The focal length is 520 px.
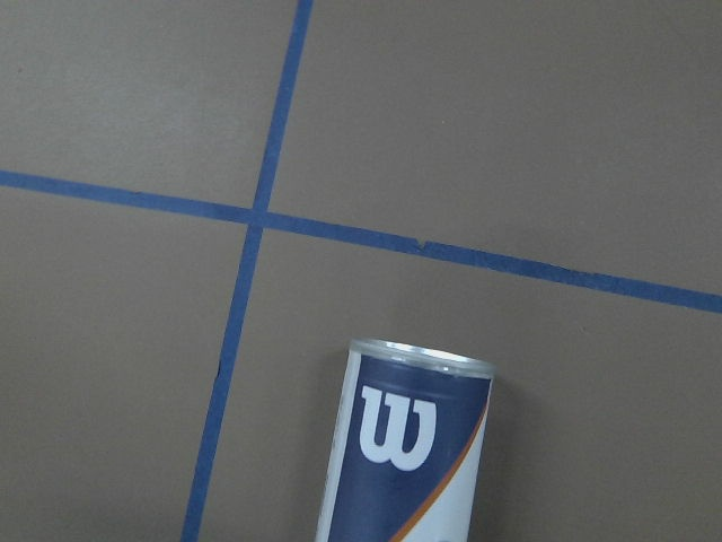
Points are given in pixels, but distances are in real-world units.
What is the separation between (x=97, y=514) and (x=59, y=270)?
0.504 ft

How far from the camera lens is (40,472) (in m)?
0.324

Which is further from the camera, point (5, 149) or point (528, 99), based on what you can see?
point (5, 149)

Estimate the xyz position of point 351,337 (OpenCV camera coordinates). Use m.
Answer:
(-0.006, 0.038, 0.315)

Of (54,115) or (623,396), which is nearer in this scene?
(623,396)

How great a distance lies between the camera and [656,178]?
0.309 meters

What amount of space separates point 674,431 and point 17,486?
39.3 cm

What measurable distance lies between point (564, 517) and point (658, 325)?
0.121 metres

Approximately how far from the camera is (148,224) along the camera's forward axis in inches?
13.15

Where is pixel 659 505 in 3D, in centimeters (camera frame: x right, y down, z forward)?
(16.5, 12.9, 28.9)

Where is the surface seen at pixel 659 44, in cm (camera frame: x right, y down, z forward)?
(18.2, -13.9, 31.7)

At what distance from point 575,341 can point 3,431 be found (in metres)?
0.356

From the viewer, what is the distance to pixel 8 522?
322 mm

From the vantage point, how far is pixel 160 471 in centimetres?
31.7

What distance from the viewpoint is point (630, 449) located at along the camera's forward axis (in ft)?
0.963

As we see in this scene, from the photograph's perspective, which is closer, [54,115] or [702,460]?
[702,460]

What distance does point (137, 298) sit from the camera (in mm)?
330

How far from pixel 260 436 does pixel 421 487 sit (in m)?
0.117

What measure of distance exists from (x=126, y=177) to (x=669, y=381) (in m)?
0.351

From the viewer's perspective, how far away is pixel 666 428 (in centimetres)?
29.3

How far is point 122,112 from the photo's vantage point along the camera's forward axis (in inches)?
13.53
